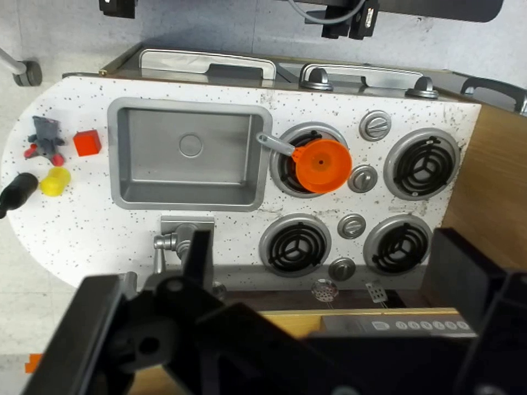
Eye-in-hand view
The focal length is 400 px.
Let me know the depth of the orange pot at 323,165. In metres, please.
0.643 m
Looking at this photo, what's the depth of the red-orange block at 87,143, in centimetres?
58.1 cm
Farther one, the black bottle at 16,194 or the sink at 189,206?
The sink
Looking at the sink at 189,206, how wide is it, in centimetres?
24.6 cm
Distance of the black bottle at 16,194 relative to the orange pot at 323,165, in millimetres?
459 mm
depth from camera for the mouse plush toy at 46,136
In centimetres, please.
57.4 cm
